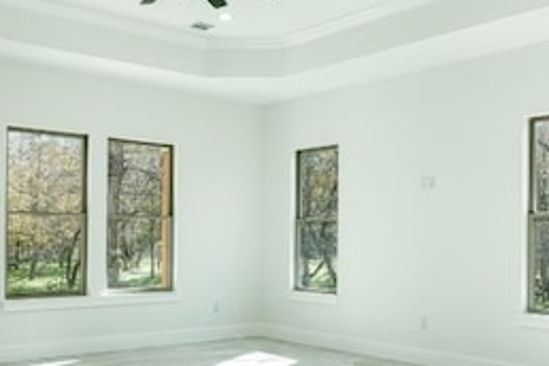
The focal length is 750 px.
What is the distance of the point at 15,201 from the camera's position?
7463mm

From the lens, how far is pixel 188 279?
852 cm

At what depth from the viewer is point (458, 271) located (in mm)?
6763

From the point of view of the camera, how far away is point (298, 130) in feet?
28.4

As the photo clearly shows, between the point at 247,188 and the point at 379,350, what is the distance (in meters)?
2.65

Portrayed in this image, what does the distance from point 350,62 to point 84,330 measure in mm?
3812

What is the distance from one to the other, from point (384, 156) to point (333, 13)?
5.31ft

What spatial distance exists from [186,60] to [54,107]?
1384mm

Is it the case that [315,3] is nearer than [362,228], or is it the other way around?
[315,3]

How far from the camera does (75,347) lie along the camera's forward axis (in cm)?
764

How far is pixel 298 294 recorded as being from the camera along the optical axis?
28.0ft

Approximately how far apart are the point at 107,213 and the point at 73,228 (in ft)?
1.27

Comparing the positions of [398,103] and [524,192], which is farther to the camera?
[398,103]

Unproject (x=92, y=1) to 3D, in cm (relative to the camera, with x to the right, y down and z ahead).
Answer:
(-154, -156, 651)

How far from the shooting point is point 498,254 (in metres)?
6.41

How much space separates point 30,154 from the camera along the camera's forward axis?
298 inches

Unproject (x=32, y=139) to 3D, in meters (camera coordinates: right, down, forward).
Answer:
(-2.39, -0.43, 7.60)

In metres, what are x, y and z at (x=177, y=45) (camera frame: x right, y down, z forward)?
(-0.96, -1.38, 7.59)

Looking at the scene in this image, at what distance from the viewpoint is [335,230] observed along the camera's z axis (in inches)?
326

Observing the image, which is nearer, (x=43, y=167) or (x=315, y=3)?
(x=315, y=3)

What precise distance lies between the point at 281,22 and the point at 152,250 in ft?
9.81
